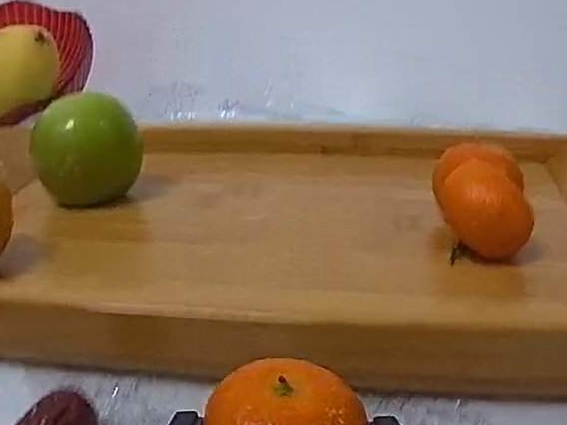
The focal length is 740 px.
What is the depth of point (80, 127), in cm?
35.4
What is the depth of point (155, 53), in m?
0.798
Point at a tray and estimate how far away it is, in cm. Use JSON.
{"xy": [248, 242], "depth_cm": 32.4}
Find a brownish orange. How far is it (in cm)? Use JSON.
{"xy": [282, 422], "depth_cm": 13.0}
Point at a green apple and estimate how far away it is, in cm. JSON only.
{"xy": [83, 138], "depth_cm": 35.3}
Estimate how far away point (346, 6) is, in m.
0.743
